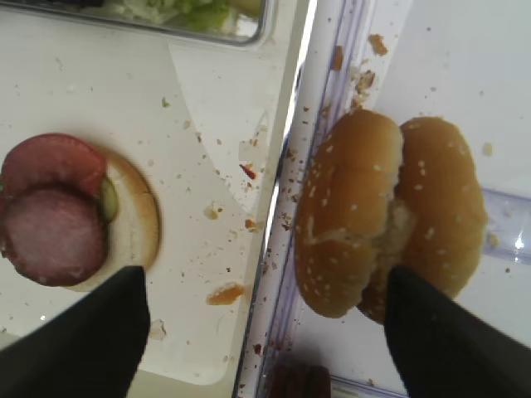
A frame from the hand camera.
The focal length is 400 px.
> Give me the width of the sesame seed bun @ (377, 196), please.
Roughly 6.5cm.
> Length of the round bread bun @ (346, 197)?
About 8.2cm, I think.
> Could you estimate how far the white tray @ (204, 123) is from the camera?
Estimated at 22.1cm.
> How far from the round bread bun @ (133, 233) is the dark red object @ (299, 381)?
Just about 11.8cm.
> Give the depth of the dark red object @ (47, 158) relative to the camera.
Its depth is about 21.0cm.
